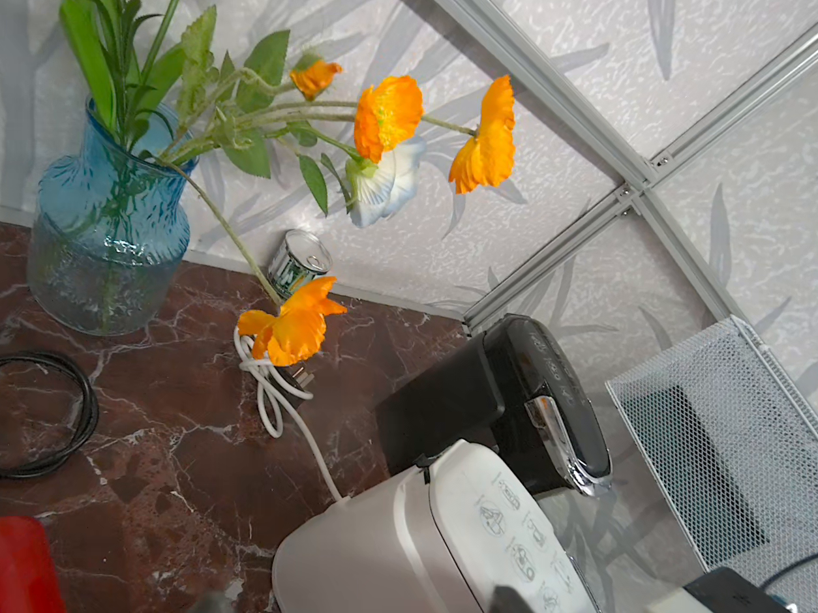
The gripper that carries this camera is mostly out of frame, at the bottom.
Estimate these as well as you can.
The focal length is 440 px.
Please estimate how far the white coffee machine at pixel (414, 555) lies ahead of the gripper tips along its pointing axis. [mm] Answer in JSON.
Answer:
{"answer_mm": 157}
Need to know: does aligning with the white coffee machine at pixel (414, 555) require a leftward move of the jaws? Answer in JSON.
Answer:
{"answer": false}
